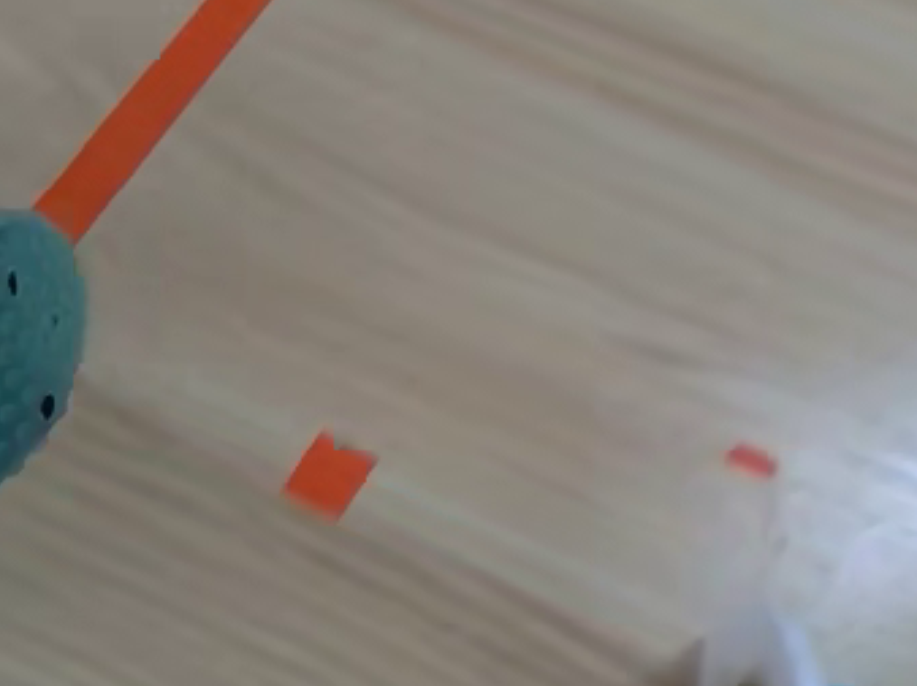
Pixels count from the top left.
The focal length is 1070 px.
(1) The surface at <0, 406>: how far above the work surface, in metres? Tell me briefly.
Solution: Measured up from the work surface, the surface at <0, 406> is at 0.204 metres.
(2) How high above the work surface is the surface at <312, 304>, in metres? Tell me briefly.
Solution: Measured up from the work surface, the surface at <312, 304> is at 0.000 metres.
